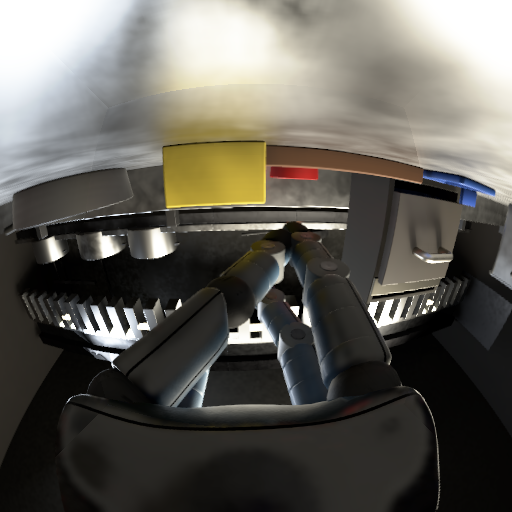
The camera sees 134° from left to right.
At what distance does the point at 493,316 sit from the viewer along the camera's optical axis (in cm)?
149.7

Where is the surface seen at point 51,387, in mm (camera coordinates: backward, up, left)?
(-1593, -1727, 2686)

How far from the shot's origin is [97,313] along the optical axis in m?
1.523

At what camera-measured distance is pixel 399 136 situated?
0.248 feet

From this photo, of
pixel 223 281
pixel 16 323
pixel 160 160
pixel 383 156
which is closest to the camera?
pixel 223 281

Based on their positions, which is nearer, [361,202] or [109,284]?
[361,202]

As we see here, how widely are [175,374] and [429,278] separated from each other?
50.0cm

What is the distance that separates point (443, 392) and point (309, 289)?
3.288 metres

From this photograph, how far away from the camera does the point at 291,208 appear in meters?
1.479

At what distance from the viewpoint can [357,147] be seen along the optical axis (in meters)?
0.143

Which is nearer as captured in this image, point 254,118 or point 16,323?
point 254,118

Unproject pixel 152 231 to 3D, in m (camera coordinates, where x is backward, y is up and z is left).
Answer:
(-1.300, 0.158, 0.666)

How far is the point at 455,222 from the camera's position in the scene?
12.39 inches

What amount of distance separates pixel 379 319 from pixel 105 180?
85.62 inches

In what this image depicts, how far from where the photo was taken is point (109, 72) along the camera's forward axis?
2.3cm

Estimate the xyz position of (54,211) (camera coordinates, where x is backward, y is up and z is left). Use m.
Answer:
(-0.223, 0.066, 0.299)

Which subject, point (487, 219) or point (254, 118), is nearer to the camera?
point (254, 118)

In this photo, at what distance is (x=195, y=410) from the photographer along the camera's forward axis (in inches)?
1.32

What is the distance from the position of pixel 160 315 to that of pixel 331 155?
71.66 inches

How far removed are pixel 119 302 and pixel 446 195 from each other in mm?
2097

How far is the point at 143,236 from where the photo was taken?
1.288m

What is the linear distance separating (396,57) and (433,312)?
292.1cm

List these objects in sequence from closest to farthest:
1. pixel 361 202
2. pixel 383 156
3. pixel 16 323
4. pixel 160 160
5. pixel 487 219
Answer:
pixel 383 156
pixel 160 160
pixel 361 202
pixel 487 219
pixel 16 323
